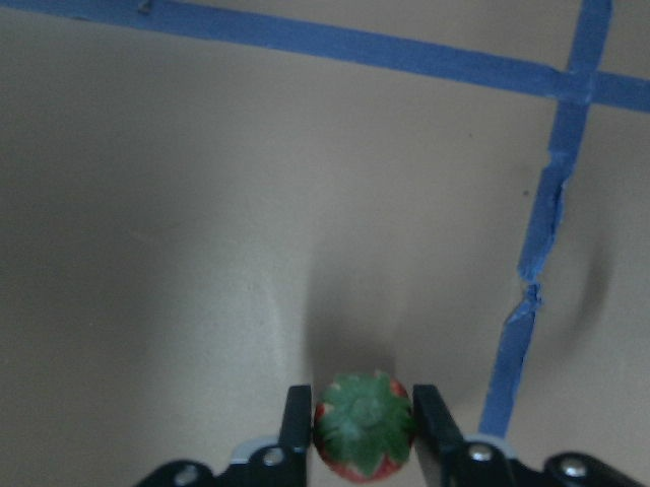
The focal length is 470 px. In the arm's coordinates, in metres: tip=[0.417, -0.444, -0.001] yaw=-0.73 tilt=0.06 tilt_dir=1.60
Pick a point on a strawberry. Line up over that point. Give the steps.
Strawberry: pixel (364, 425)
Going straight down, the gripper lands at: (362, 414)
Error right in the picture ≈ 0.000 m
Error up in the picture ≈ 0.008 m (measured parallel to the ground, though from here the point appears below the landing spot)
Picture right, in the arm's axes = (cos(yaw), sin(yaw)) = (cos(-0.73), sin(-0.73)) = (0.745, -0.667)
Picture up, in the arm's axes = (-sin(yaw), cos(yaw)) = (0.667, 0.745)
Move = error right × picture right + error up × picture up = 0.000 × (0.745, -0.667) + 0.008 × (0.667, 0.745) = (0.005, 0.006) m
New position = tip + move = (0.417, -0.444) + (0.005, 0.006) = (0.422, -0.438) m
Distance to move = √(0.005² + 0.006²) = 0.008 m
Lined up to begin with (within 0.02 m)? 0.008 < 0.02, so yes
